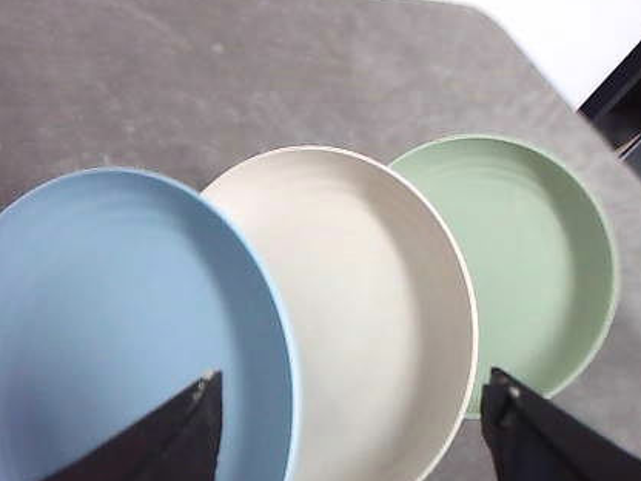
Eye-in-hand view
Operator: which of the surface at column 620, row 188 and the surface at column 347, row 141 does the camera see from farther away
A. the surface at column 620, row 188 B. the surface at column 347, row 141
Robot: A
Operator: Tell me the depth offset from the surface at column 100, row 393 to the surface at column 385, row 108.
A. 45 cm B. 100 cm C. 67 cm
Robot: A
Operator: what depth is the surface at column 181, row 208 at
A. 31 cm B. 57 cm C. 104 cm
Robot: A
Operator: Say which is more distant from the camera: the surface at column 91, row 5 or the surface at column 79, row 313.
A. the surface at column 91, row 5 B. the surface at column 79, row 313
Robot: A
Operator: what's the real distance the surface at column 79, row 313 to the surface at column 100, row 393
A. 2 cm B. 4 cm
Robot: B
